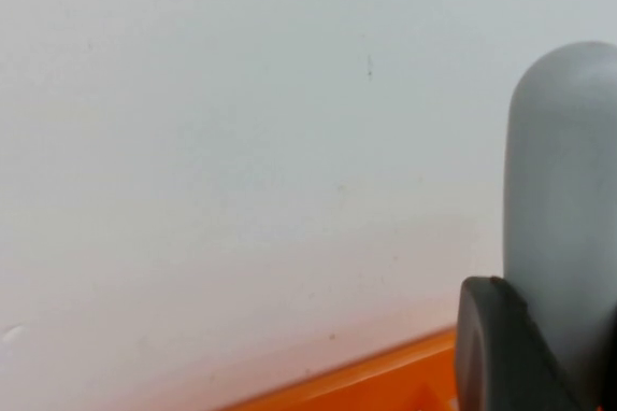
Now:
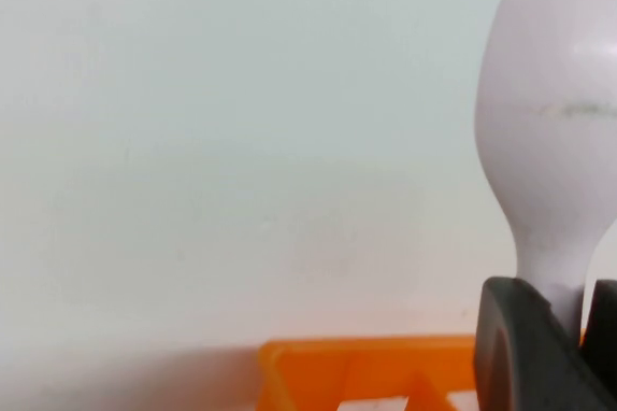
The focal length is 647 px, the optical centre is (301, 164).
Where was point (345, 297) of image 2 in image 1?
[200, 353]
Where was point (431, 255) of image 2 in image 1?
[287, 278]
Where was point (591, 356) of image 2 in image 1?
on the gripper
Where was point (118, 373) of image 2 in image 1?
out of view
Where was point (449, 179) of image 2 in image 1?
[272, 192]
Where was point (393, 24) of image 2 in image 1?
[116, 42]
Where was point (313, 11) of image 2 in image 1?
[0, 58]
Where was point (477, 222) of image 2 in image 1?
[328, 226]
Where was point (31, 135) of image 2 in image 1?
out of view
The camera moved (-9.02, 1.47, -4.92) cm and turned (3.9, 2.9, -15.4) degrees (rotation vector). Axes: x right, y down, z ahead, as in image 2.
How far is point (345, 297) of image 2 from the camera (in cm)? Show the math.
Match in image 1: (200, 353)
Lens distortion: small
Without the rotation = (200, 353) rotated by (-3.9, -2.9, 15.4) degrees = (110, 364)
Parallax in x = 110 - 345 = -235 px
Pixels from centre = 110 - 301 = -191 px
Depth = (focal length * move right - pixels from centre * move ahead) / parallax = (647 * (-9.02) - (-191) * (-4.92)) / (-235) = (-5835.94 - 939.72) / (-235) = -6775.66 / (-235) = 28.8 cm
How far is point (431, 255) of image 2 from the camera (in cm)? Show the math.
Match in image 1: (287, 278)
Lens distortion: small
Without the rotation = (287, 278) rotated by (-3.9, -2.9, 15.4) degrees = (218, 312)
Parallax in x = 218 - 431 = -213 px
Pixels from centre = 218 - 301 = -83 px
Depth = (focal length * move right - pixels from centre * move ahead) / parallax = (647 * (-9.02) - (-83) * (-4.92)) / (-213) = (-5835.94 - 408.36) / (-213) = -6244.3 / (-213) = 29.3 cm
